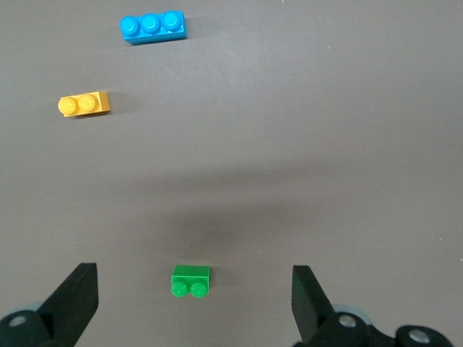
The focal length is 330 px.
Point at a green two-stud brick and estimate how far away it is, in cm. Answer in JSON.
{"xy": [189, 279], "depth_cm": 54.2}
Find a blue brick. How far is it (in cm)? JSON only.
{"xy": [151, 27], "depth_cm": 47.9}
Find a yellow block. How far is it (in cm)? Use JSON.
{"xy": [92, 102], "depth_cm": 50.0}
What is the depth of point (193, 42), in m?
0.530
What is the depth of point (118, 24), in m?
0.529
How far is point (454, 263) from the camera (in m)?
0.566
